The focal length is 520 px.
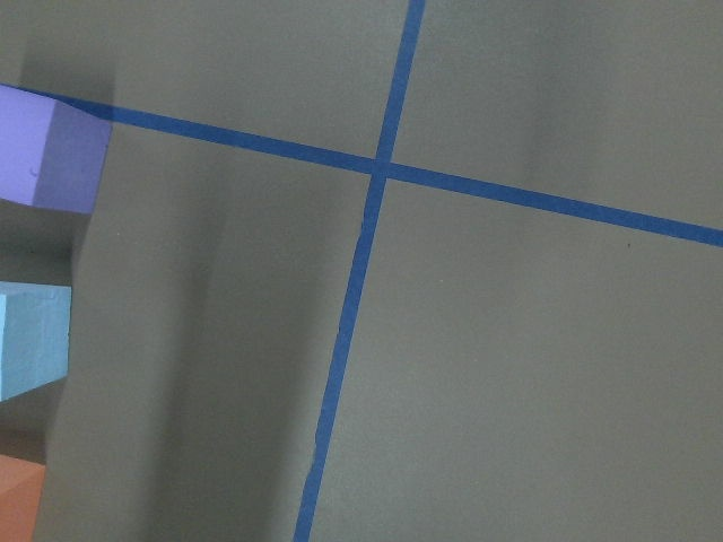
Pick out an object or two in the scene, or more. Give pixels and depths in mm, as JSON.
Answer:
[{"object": "purple block", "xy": [45, 153], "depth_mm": 287}]

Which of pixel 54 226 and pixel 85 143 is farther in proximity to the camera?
pixel 54 226

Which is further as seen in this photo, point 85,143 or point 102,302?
point 102,302

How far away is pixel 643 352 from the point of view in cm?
33.7

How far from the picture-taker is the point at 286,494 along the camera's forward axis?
34.7 centimetres

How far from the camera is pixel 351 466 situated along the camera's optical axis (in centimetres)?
34.5

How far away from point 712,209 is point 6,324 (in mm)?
427

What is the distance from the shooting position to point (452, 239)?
339 millimetres

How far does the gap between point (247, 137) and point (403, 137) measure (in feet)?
0.33

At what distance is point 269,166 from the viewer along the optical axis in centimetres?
34.1

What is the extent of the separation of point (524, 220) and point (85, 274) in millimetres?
292

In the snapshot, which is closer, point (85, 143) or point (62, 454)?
point (85, 143)

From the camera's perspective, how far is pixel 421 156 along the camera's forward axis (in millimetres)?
337

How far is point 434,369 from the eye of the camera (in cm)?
34.1

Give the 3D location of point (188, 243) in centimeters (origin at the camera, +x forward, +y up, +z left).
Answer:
(34.4, 1.7, 11.5)

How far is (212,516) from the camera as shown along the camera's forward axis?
0.35 metres

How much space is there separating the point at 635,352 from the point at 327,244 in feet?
0.69

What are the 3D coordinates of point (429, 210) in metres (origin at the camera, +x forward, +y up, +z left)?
(0.338, 0.038, -0.044)
